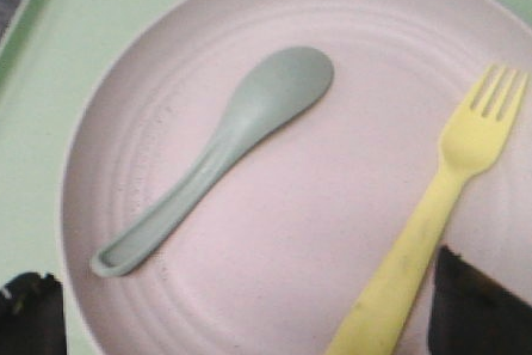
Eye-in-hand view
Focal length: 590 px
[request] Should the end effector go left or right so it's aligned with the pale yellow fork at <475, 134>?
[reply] Right.
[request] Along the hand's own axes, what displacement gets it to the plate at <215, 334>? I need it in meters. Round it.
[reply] Left: 0.01 meters, down: 0.09 meters and forward: 0.11 meters.
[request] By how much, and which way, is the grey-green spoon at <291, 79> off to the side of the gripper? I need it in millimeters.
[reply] Right: 25 millimeters.
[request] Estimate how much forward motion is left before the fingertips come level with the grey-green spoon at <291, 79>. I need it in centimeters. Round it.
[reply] About 18 centimeters.
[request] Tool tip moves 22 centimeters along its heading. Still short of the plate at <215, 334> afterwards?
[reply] No.
